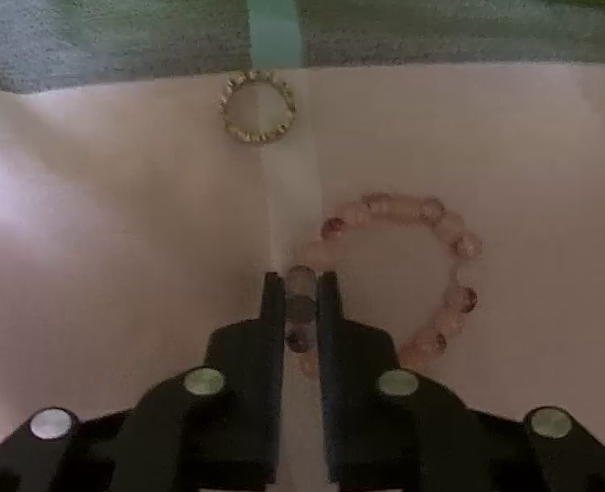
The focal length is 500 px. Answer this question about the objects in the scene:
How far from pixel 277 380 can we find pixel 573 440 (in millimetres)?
51

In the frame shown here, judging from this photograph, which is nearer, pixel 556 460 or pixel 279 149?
pixel 556 460

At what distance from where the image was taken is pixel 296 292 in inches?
5.20

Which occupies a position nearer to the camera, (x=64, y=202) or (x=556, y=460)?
(x=556, y=460)

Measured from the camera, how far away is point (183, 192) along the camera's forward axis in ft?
0.44

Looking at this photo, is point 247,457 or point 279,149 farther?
point 279,149

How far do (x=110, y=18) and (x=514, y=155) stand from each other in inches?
5.29

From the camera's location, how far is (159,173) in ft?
0.44

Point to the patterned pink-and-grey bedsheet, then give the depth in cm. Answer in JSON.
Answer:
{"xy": [15, 229], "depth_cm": 12.9}

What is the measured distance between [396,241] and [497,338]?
43mm

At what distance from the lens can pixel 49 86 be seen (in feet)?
0.44

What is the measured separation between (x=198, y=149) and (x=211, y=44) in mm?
33

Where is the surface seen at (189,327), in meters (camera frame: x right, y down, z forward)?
(-0.030, 0.023, 0.132)

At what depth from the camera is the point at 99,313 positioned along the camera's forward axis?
0.13 meters

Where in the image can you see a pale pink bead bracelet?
[398, 274]

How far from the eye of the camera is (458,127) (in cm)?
14.2

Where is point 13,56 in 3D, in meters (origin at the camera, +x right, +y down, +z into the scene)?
(-0.094, -0.057, 0.133)

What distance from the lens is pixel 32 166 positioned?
0.429 ft

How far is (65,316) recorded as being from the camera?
129mm
